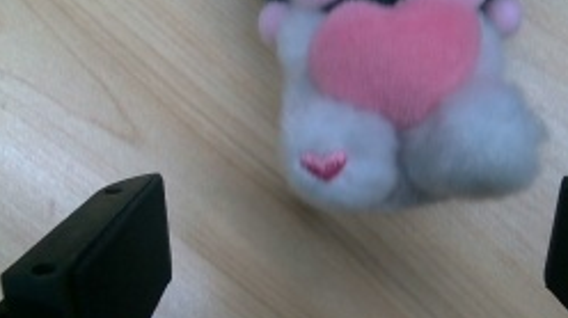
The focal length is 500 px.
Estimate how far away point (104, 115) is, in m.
0.14
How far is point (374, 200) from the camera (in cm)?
9.6
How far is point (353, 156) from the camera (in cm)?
9.1
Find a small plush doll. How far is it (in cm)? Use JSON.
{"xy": [413, 131], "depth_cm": 9.2}
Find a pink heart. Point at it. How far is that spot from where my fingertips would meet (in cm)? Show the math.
Where the fingertips would meet: at (356, 214), depth ≈ 11.2 cm
Pink heart: at (395, 53), depth ≈ 8.8 cm
Ahead = object depth - fingertip depth = 8.8 - 11.2 = -2.4 cm
Right of the fingertips ≈ 0.5 cm
Down from the fingertips ≈ -3.0 cm
Total distance = √(ahead² + right² + down²) = √((-2.4)² + 0.5² + (-3.0)²) = 3.9 cm
